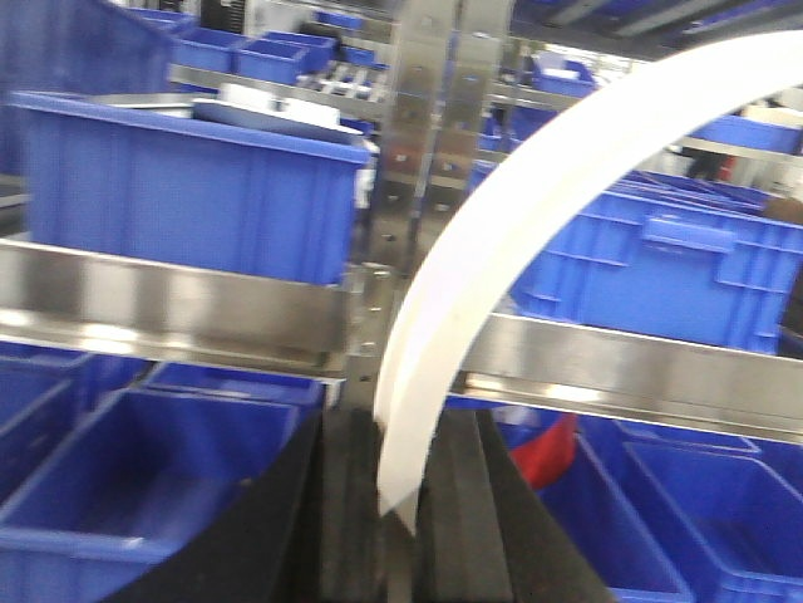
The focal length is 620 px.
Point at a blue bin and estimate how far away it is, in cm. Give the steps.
Location: (146, 185)
Endpoints: (28, 166), (351, 219)
Size in pixels = sqrt((351 - 28)^2 + (219 - 166)^2) = 327 px
Real size ≈ 33.6 cm
Distance from the camera = focal length * real size / size in pixels = 620 * 33.6 / 327 = 63.7 cm
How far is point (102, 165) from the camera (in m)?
0.64
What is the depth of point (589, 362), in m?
0.69
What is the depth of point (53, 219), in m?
0.66
